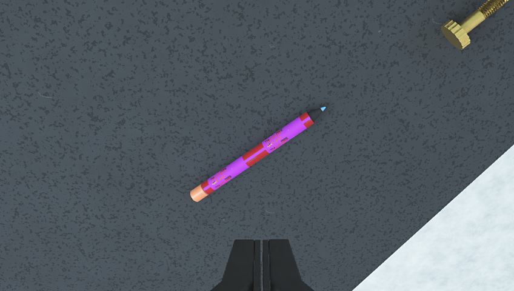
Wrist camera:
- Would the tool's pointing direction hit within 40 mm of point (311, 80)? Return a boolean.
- False
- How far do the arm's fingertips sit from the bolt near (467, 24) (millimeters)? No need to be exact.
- 256 mm.
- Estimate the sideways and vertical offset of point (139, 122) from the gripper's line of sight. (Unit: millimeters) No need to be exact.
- Left by 100 mm, up by 14 mm.
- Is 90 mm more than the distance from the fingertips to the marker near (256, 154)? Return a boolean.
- False
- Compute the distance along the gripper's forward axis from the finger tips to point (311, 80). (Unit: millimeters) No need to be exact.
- 200 mm.
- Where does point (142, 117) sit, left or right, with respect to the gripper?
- Left.
